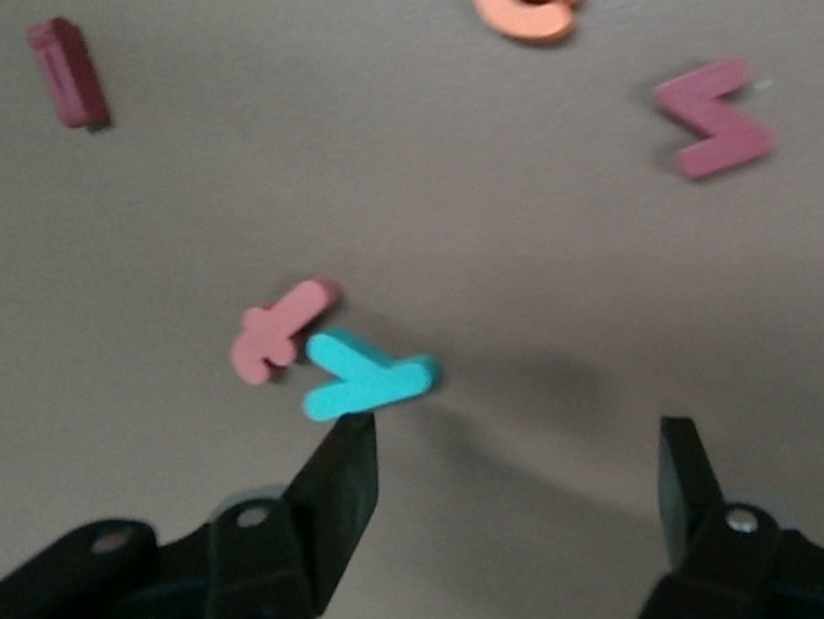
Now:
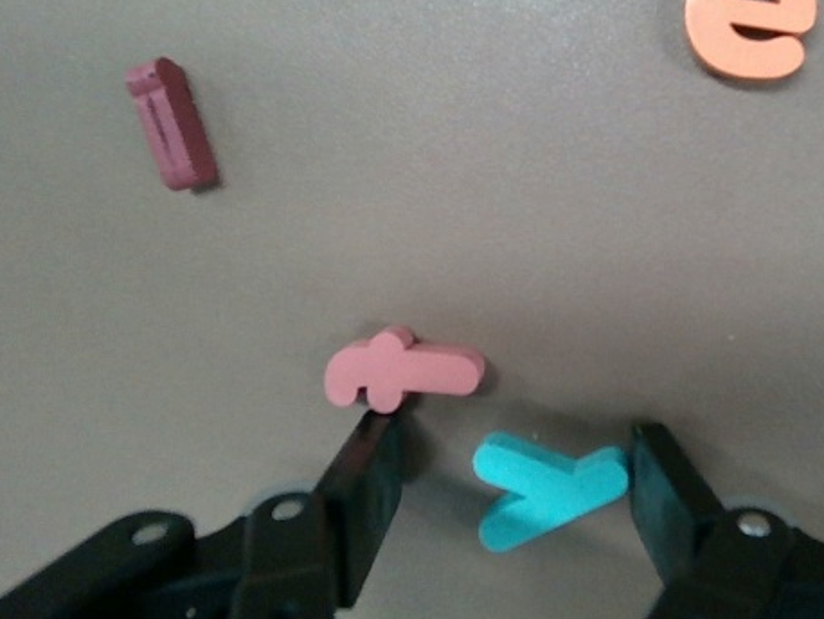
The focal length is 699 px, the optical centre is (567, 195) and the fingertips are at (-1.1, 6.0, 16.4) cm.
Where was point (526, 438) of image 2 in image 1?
[353, 333]
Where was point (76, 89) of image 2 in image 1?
out of view
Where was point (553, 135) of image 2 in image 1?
[380, 87]
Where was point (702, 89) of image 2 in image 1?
[495, 47]
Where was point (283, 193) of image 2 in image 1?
[163, 132]
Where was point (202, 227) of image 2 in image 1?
[98, 161]
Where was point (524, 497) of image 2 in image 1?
[346, 381]
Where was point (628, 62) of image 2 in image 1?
[436, 24]
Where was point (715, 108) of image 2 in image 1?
[505, 64]
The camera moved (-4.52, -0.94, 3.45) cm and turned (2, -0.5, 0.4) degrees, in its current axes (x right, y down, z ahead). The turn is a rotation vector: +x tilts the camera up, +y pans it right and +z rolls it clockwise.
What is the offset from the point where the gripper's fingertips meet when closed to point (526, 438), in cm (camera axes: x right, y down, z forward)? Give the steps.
Match in image 1: (353, 333)
Lens distortion: small
With the camera's turn undone = (353, 333) rotated by (-2, 0.5, -0.4) degrees = (359, 360)
Disparity in x = 359 - 526 = -167 px
Pixels from centre = 359 - 567 = -208 px
Depth = (focal length * move right - pixels from centre * move ahead) / disparity = (699 * (-4.52) - (-208) * 3.45) / (-167) = (-3159.48 - (-717.6)) / (-167) = -2441.88 / (-167) = 14.6 cm
Right of the camera = (x - centre x) * depth / focal length = (526 - 567) * 14.6 / 699 = -0.9 cm
Down from the camera = (y - centre y) * depth / focal length = (438 - 195) * 14.6 / 699 = 5.1 cm
Offset = (right, down, depth) - fingertips = (-0.9, 5.1, 14.6) - (-1.1, 6.0, 16.4) = (0.2, -0.9, -1.8) cm
Would the fingertips close on that exact spot? maybe
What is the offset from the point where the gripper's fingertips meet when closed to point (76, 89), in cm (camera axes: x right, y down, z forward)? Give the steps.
Match in image 1: out of view, so can't triangulate
Depth: about 16.0 cm
Right of the camera: about -11.4 cm
Down from the camera: about -2.5 cm
Offset = (right, down, depth) - fingertips = (-11.4, -2.5, 16.0) - (-1.1, 6.0, 16.4) = (-10.3, -8.5, -0.4) cm
Would the fingertips close on that exact spot? no
